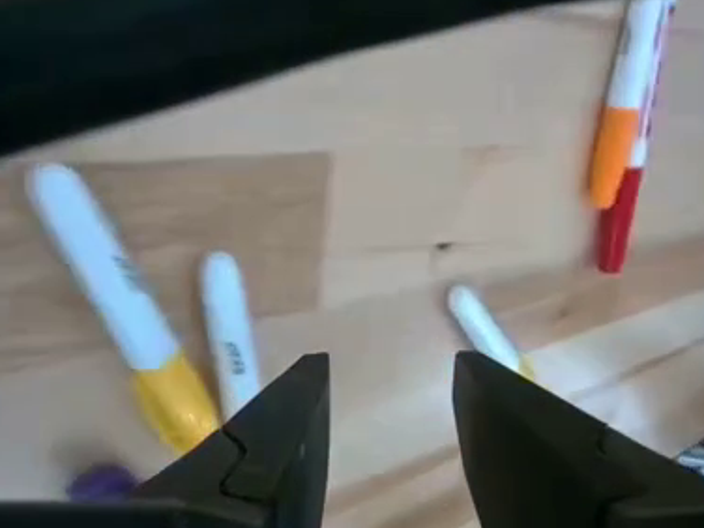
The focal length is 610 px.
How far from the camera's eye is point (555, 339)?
27.1cm

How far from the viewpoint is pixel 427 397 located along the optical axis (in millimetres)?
229

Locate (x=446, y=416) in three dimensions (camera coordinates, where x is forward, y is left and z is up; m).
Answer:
(0.241, -0.038, -0.061)

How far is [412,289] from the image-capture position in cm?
20.3

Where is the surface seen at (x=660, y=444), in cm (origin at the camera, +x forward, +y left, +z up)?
(40.6, -20.7, -12.2)

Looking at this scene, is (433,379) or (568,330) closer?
(433,379)

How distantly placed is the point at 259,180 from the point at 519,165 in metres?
0.10

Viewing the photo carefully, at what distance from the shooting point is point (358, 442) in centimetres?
21.4

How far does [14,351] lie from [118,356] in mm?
24

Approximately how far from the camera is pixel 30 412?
13.8 cm

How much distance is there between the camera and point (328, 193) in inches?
6.65

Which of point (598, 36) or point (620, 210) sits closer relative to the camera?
point (598, 36)

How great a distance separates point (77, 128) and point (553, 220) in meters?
0.18

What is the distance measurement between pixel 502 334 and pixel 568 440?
0.16 meters

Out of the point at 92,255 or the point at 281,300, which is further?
the point at 281,300

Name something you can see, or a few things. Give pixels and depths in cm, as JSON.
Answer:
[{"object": "yellow-capped marker", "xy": [124, 317], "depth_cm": 13.4}]

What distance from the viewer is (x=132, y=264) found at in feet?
0.46

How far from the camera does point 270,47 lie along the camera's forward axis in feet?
0.47
